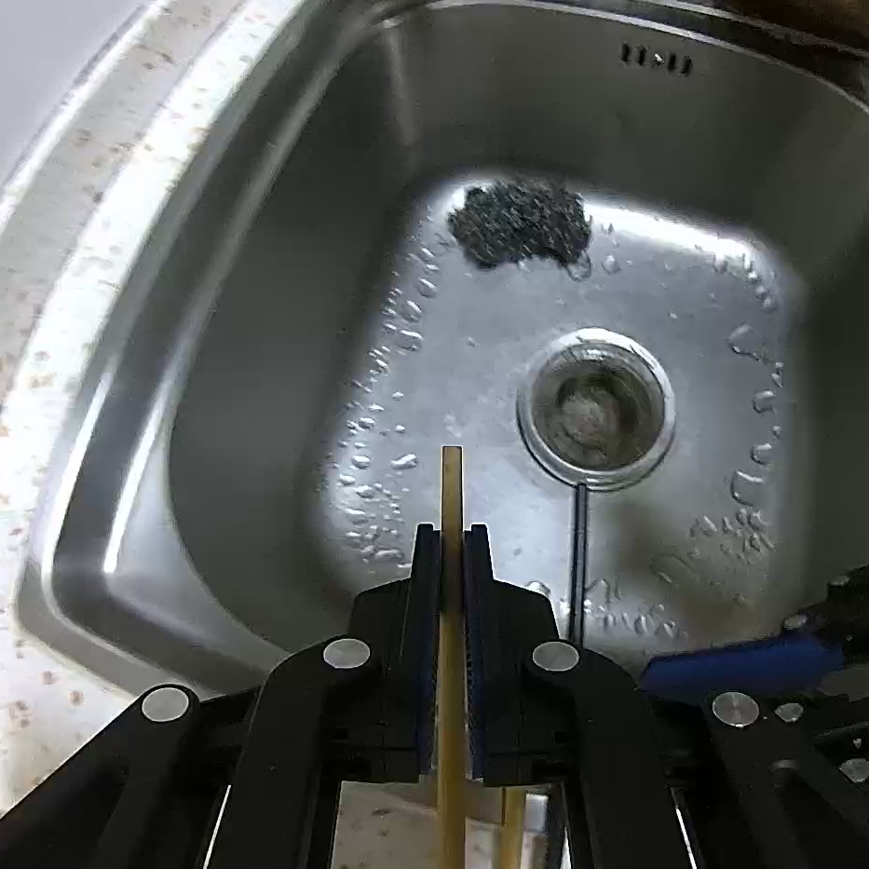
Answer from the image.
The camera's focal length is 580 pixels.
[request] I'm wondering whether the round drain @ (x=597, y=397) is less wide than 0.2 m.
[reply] yes
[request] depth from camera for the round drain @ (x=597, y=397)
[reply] 0.408 m
